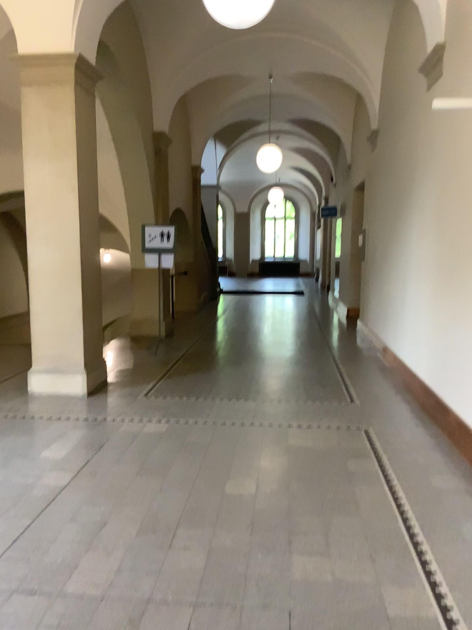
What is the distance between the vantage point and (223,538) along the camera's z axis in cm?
283

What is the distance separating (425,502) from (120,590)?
1.94 m

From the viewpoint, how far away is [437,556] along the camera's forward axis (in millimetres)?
2693

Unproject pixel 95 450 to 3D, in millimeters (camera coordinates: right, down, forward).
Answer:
(-1084, 1108, 4078)

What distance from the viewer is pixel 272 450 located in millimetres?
4121

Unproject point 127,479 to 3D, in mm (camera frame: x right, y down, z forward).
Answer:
(-727, 1165, 3551)

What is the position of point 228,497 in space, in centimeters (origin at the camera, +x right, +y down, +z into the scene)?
(-4, 120, 332)

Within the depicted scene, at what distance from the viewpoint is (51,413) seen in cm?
491

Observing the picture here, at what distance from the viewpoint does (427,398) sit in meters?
4.63

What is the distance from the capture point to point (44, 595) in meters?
2.34

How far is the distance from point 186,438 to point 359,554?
6.49 ft

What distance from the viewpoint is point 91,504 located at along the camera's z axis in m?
3.20

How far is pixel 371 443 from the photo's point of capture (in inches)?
169

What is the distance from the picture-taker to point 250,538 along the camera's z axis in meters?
2.83

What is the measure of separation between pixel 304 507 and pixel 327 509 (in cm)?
13
